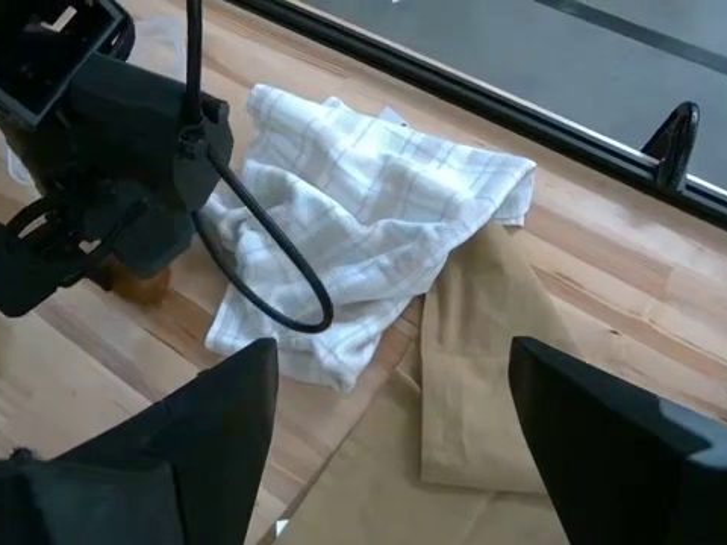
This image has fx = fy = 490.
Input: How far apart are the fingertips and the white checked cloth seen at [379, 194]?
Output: Right now, the white checked cloth is 327mm from the gripper tips.
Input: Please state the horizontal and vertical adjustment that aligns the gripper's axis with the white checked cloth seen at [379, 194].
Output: Aligning the claw with the white checked cloth seen at [379, 194] in the end effector's frame takes 11mm to the right and 30mm down.
